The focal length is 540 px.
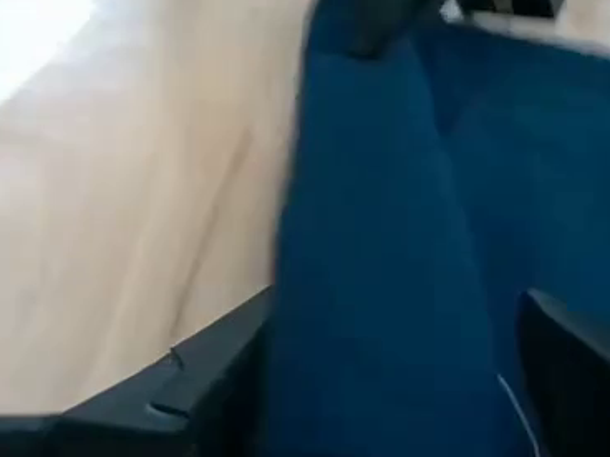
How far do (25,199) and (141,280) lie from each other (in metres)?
0.039

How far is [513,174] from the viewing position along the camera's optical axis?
18.4cm

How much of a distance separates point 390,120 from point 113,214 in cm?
8.7

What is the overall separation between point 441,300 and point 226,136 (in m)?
0.085

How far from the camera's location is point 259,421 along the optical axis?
8.5cm

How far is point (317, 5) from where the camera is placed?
206 mm

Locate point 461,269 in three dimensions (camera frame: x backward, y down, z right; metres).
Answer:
(-0.133, 0.010, 0.040)

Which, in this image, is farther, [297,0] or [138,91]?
[297,0]

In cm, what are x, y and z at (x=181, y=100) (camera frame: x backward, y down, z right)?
(-17.8, -4.2, -4.0)

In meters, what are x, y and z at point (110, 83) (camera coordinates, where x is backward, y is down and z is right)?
(-0.179, -0.047, -0.063)

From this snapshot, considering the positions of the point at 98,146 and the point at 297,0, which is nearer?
the point at 98,146

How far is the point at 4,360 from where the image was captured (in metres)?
0.108

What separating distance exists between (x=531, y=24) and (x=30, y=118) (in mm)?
245

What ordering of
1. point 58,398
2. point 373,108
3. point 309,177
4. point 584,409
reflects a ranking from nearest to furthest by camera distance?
point 584,409, point 58,398, point 309,177, point 373,108

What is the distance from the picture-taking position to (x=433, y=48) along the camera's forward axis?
234 mm

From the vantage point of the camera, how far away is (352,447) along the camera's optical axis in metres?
0.096

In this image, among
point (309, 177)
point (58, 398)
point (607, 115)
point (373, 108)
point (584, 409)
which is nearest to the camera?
point (584, 409)

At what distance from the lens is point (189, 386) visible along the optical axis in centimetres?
6.6

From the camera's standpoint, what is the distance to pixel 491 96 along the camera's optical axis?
21.8 centimetres

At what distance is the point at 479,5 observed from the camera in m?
0.268

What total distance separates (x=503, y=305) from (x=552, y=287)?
0.021 m
